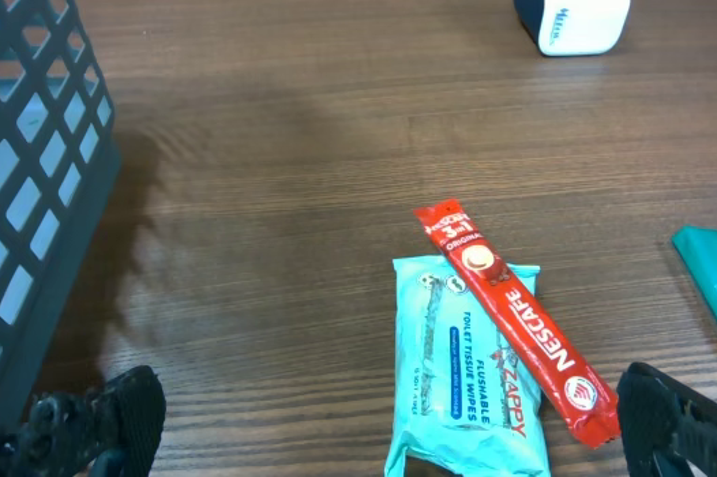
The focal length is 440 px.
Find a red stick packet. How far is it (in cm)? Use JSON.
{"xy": [584, 397], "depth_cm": 19.8}
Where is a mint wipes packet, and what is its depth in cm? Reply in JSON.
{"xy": [468, 428], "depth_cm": 18.8}
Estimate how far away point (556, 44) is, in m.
0.441
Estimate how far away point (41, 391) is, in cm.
22.5
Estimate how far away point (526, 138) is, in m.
0.367
